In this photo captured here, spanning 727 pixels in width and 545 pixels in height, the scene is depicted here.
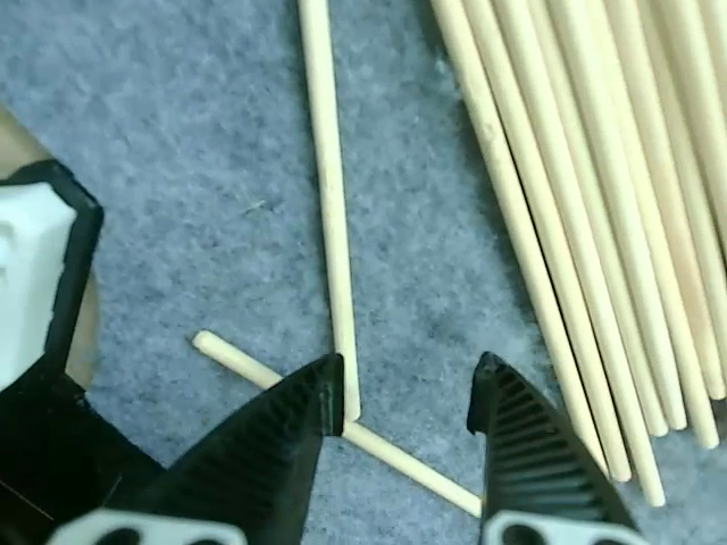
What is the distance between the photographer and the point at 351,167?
0.389ft

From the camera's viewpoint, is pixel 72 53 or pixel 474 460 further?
pixel 474 460

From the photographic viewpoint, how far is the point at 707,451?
0.156 metres

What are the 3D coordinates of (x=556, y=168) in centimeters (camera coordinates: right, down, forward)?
(4.0, -2.3, 11.6)

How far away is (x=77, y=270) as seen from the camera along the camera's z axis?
0.416 ft

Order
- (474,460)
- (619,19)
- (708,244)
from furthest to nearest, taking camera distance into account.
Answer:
(474,460) > (708,244) > (619,19)

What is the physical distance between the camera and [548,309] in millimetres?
131

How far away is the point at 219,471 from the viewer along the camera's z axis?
0.087 meters

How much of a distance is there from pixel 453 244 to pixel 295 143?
4.5cm

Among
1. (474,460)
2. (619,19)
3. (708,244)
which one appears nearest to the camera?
(619,19)

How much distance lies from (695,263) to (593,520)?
7.7 cm

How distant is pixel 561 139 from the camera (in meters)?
0.113

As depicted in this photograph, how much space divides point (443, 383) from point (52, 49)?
0.124 metres

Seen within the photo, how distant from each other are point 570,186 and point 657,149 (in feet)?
0.064

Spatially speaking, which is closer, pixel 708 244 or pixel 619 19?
pixel 619 19

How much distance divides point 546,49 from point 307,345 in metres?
0.092

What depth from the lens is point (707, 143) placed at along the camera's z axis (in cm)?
11.1

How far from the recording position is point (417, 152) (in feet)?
0.384

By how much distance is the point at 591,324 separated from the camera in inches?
5.36

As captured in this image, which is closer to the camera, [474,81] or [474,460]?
[474,81]

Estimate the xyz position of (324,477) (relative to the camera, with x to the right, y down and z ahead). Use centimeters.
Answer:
(-1.7, 6.5, 16.3)

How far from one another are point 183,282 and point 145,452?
6.2 cm

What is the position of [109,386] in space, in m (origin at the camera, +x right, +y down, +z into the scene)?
(-0.077, 0.033, 0.147)
